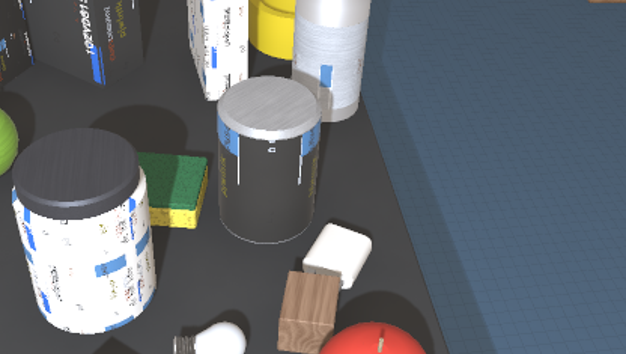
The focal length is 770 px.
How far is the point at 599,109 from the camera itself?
2.30 meters

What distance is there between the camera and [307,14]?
2.141 ft

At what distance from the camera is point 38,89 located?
0.73m

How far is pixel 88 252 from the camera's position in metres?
0.47

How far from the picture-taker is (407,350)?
17.71 inches

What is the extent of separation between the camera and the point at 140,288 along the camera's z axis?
0.52 meters

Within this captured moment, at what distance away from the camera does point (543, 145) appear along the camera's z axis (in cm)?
214.7

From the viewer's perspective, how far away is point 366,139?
703 millimetres
